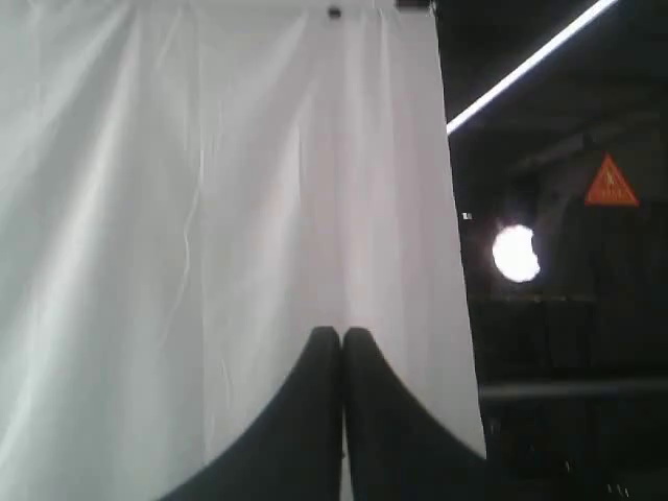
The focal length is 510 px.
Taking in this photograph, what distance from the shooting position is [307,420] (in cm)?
8.0

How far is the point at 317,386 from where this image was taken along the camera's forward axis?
3.56 inches

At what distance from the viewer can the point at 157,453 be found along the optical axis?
1.714 feet

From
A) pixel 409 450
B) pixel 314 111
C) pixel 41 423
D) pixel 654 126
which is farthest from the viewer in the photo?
pixel 654 126

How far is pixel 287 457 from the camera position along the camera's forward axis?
70mm

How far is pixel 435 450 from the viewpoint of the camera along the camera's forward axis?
0.228ft

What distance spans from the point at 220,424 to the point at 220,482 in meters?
0.52

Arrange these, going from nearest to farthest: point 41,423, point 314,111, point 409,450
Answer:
point 409,450
point 41,423
point 314,111

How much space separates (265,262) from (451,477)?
1.704 ft

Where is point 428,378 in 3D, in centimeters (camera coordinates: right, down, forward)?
(10.6, 16.7, 57.2)

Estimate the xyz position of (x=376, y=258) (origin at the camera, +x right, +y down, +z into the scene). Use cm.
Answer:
(5.0, 3.5, 59.2)

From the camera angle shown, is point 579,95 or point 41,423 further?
point 579,95

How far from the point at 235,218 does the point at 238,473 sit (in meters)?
0.53

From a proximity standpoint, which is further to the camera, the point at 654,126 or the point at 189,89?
the point at 654,126

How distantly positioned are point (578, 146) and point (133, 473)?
4.453ft

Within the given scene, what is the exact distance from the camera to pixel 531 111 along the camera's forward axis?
1.45 meters

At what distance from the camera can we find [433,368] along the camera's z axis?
0.57 meters

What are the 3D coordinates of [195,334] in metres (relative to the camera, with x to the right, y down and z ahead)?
(-0.146, 0.114, 0.550)

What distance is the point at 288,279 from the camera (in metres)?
0.57

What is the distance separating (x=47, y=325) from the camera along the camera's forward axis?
0.53m

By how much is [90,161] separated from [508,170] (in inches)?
44.24

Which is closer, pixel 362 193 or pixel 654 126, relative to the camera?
pixel 362 193

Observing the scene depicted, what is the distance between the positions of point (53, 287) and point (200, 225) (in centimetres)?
16.0
